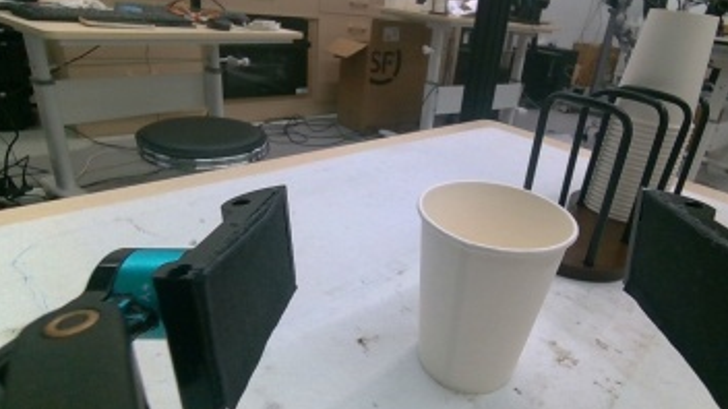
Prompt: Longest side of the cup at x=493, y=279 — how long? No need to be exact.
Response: 10 centimetres

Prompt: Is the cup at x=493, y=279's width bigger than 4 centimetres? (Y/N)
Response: Y

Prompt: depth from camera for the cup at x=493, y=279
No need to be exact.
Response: 19 centimetres

